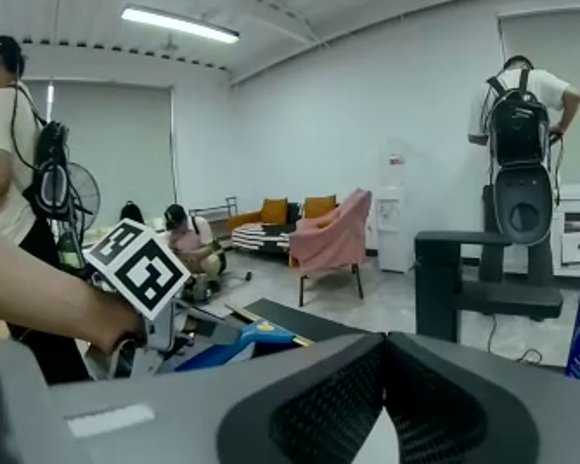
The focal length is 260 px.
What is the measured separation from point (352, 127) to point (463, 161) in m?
1.356

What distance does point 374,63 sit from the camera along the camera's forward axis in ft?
8.141

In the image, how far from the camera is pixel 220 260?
277.4cm

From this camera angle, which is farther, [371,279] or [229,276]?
[229,276]

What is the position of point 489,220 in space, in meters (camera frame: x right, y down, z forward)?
(1.212, -0.051, 1.304)

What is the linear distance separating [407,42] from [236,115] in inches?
121.84

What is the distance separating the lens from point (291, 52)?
310.9 cm

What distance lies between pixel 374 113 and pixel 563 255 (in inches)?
91.64

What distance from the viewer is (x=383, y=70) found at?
2422 millimetres

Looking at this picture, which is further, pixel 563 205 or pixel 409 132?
pixel 409 132

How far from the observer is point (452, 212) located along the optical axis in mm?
2202

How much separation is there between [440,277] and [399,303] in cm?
182.5

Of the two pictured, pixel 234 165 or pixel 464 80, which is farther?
pixel 234 165

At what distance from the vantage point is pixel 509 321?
1246 mm

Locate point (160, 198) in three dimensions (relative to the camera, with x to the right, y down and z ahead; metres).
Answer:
(-1.940, -0.462, 3.996)

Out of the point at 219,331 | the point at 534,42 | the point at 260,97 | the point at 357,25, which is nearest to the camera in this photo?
the point at 219,331

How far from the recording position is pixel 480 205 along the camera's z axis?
6.511ft

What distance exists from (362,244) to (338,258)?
26.3 cm

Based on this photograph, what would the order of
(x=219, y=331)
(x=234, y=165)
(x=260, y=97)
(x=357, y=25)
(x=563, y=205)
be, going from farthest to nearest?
1. (x=234, y=165)
2. (x=260, y=97)
3. (x=357, y=25)
4. (x=563, y=205)
5. (x=219, y=331)

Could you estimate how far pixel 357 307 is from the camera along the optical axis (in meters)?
1.958

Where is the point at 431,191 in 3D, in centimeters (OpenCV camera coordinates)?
(138.8, -40.3, 231.8)

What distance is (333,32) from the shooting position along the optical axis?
8.459 feet

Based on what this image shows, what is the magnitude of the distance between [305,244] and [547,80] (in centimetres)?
198.5
